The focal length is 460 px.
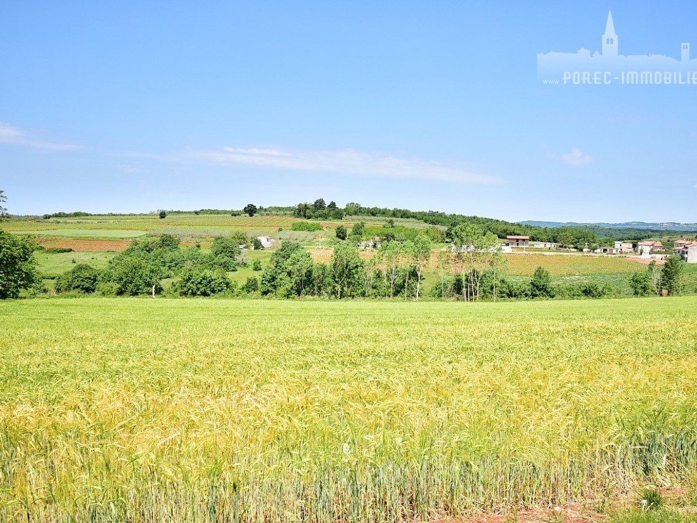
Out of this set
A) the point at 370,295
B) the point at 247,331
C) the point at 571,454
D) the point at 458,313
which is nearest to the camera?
the point at 571,454

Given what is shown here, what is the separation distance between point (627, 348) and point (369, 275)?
61448mm

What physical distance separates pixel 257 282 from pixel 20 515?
249 ft

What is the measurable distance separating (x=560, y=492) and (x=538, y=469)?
0.43 meters

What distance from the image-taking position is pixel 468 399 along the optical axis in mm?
7894

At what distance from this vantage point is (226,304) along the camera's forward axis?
5284cm

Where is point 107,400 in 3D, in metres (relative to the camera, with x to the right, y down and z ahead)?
(-4.38, 2.54, 8.44)

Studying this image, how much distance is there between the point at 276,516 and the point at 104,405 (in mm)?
4442

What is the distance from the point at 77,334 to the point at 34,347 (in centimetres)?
512

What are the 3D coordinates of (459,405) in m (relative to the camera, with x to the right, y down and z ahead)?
(1.89, 2.44, 7.70)

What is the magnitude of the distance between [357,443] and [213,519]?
200 cm

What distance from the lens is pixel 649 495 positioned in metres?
5.81

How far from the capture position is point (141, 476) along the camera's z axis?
5.59 meters

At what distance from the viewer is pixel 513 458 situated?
615 centimetres

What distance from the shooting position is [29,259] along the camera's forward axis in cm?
5602

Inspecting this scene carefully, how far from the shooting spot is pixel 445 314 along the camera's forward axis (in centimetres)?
4113

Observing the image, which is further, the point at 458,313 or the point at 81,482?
the point at 458,313

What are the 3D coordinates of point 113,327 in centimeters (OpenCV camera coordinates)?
(-1455, 411, 2883)

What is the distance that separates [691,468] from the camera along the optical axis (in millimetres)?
6603

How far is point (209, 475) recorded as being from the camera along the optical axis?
5.48 metres

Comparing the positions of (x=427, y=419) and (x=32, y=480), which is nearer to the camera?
(x=32, y=480)

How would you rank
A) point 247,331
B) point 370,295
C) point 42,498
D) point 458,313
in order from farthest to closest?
point 370,295 > point 458,313 > point 247,331 > point 42,498

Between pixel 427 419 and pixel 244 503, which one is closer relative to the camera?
pixel 244 503
